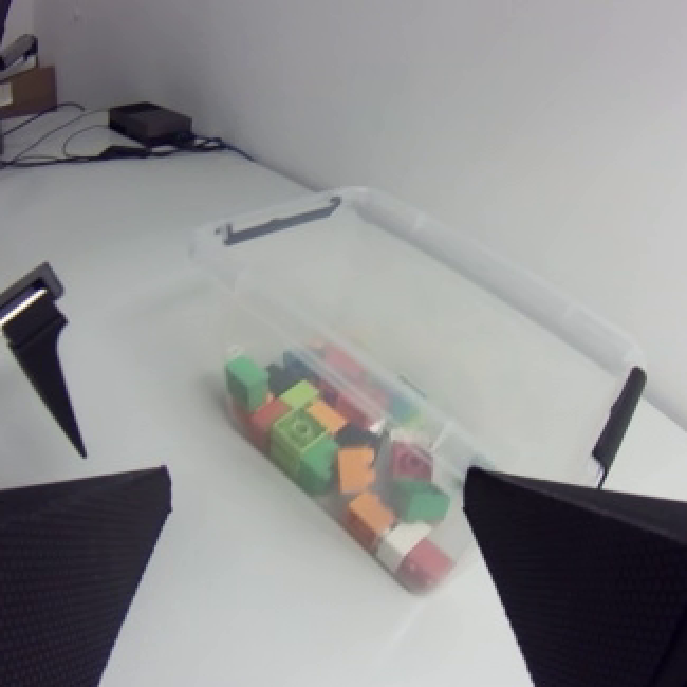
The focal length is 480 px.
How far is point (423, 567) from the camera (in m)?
0.286
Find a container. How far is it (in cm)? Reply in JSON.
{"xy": [419, 368], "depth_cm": 40.9}
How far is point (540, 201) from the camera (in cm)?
56.5
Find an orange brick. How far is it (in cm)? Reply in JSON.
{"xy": [358, 455], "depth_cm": 28.6}
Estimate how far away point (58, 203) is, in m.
0.694
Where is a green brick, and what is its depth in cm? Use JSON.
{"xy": [246, 377], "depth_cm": 35.1}
